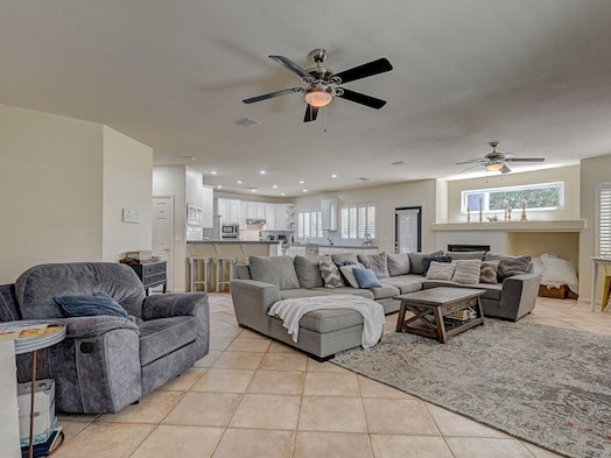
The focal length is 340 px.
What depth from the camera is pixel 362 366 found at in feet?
9.64

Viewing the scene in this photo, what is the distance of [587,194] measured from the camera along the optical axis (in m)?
5.94

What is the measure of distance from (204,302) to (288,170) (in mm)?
4783

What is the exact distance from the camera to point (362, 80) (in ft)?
9.92

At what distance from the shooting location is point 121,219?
185 inches

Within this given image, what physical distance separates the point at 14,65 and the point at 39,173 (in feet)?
4.89

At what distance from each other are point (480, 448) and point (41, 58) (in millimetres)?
4091

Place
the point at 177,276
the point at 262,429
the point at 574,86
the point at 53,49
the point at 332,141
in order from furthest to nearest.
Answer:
the point at 177,276 > the point at 332,141 > the point at 574,86 > the point at 53,49 > the point at 262,429

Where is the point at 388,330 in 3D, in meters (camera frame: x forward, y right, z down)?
(4.09, 1.02, 1.25)

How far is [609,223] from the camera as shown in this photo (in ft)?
18.6

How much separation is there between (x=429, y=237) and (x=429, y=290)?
4258 mm

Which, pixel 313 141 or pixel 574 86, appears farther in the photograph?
pixel 313 141

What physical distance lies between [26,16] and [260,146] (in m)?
3.32

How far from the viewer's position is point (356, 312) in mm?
3353

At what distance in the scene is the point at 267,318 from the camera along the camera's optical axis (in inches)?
144

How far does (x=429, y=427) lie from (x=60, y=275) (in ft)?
9.14

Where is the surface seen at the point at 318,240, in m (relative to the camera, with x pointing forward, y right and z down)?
(11.48, 0.47, 0.40)

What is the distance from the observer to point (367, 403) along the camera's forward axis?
7.56ft

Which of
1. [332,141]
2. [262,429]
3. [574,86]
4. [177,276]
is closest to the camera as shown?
[262,429]

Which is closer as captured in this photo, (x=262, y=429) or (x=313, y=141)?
(x=262, y=429)

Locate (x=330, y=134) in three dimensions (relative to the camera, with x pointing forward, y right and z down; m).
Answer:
(4.69, 0.35, -1.31)

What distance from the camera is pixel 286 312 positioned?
3.41 meters

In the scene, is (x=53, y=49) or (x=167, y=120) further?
(x=167, y=120)
